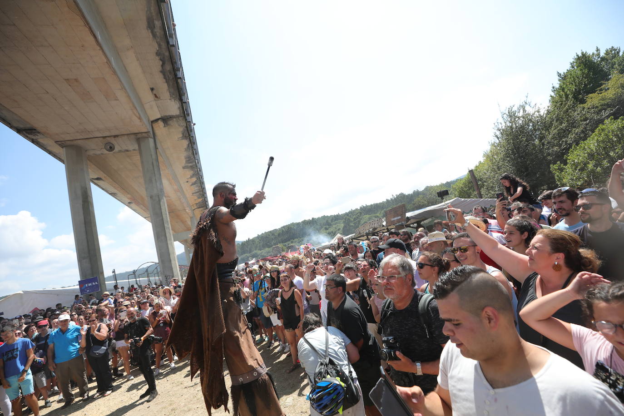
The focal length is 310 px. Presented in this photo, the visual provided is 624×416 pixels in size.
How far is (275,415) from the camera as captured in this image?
8.54 ft

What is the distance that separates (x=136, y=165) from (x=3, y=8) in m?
13.2

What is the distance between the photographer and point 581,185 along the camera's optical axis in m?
18.4

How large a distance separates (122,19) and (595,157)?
2431 centimetres

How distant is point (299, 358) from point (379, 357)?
2.85ft

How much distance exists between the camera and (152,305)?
9812mm

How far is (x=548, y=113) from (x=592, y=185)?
9394 mm

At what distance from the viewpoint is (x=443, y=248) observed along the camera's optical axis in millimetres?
4688

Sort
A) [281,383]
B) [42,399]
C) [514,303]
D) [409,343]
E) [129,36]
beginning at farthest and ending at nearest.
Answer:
[129,36] > [42,399] > [281,383] > [514,303] > [409,343]

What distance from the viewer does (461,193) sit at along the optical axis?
57.8 metres

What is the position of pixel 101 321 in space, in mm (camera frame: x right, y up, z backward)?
(-6095, -3281, -8891)

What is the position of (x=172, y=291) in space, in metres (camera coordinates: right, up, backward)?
(-5.17, -3.09, -11.38)

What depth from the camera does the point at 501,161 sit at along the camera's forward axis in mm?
24219

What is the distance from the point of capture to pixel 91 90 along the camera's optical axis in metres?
11.9

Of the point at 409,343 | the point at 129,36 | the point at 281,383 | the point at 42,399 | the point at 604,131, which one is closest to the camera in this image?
the point at 409,343

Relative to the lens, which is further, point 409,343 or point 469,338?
point 409,343

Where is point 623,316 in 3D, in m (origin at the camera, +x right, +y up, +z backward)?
(1.41, -0.49, -1.39)

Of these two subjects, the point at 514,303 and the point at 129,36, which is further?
the point at 129,36

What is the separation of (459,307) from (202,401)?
604 cm

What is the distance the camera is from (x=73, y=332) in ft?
26.7

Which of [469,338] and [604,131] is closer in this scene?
[469,338]

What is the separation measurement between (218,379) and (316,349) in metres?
0.87

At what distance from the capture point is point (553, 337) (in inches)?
74.8
